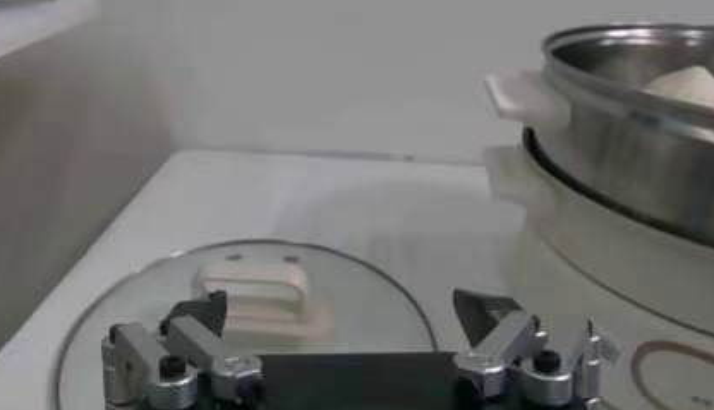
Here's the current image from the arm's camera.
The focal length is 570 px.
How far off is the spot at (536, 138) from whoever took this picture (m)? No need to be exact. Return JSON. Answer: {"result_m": 0.42}
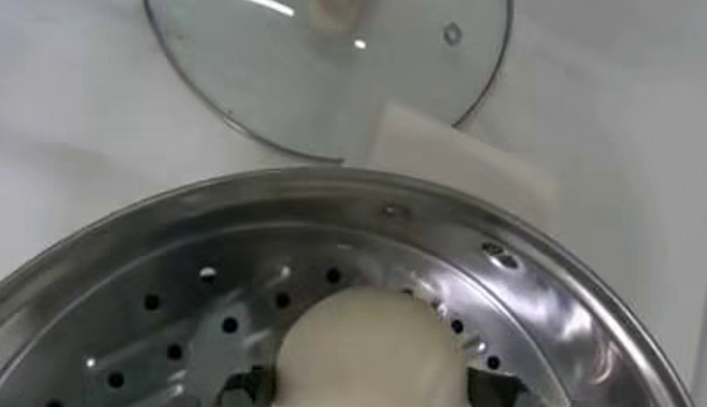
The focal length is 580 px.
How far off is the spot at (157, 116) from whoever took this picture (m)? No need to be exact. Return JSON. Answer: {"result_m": 0.39}
